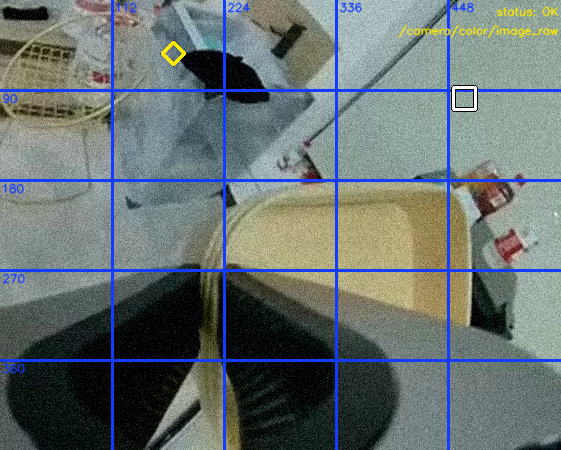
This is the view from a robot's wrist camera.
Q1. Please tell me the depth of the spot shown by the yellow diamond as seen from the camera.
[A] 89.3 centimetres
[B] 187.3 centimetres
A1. A

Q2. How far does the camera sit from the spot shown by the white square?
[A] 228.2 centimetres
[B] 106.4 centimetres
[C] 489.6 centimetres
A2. B

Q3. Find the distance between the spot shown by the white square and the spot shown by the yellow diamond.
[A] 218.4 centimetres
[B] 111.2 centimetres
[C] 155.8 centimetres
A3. B

